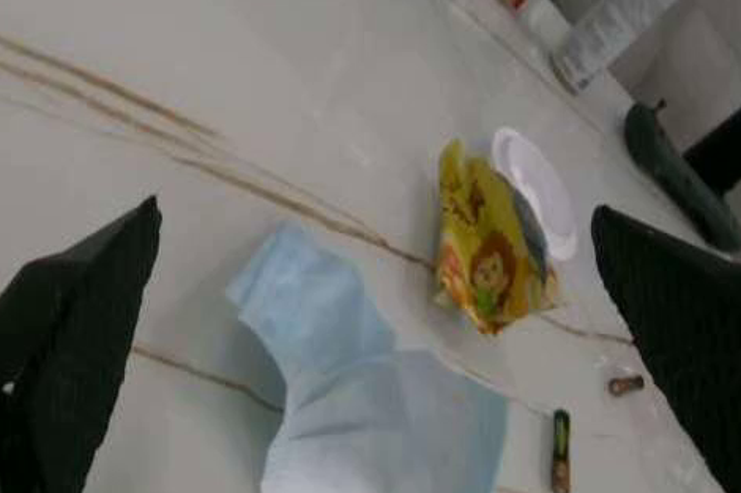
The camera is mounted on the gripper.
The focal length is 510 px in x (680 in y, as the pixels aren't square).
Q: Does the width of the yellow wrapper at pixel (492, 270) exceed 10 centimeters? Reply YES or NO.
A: NO
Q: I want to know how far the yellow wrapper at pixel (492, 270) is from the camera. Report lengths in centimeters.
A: approx. 29.9 centimeters
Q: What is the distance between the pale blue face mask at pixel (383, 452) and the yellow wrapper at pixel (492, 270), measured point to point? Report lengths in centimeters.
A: approx. 11.5 centimeters
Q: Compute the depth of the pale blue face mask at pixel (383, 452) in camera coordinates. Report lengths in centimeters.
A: approx. 23.0 centimeters
